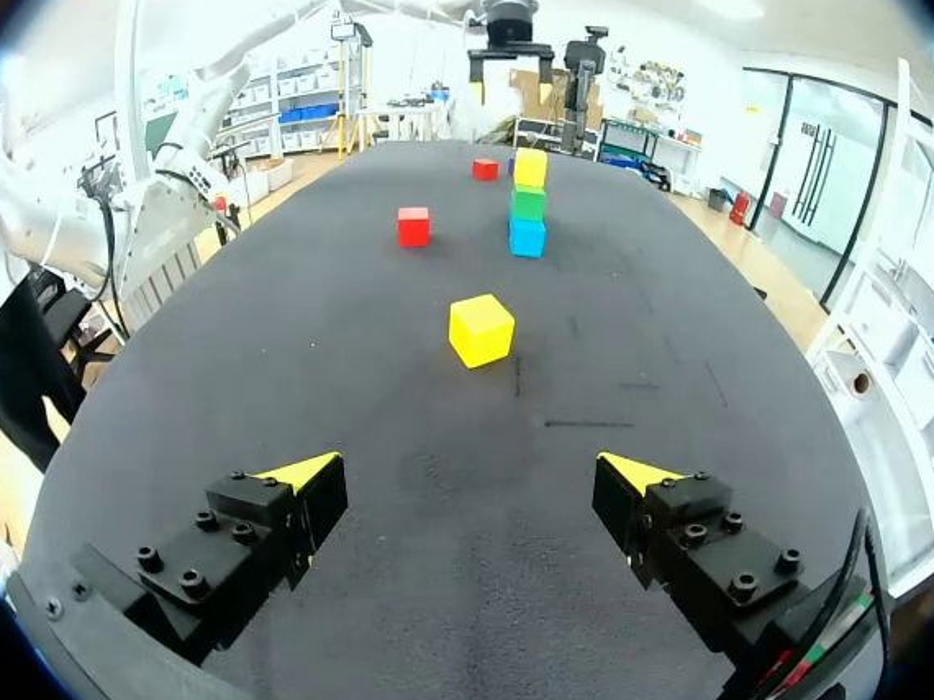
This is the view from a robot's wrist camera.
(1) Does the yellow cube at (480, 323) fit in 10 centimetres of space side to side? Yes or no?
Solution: Yes.
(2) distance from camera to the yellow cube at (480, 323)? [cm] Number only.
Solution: 20.3
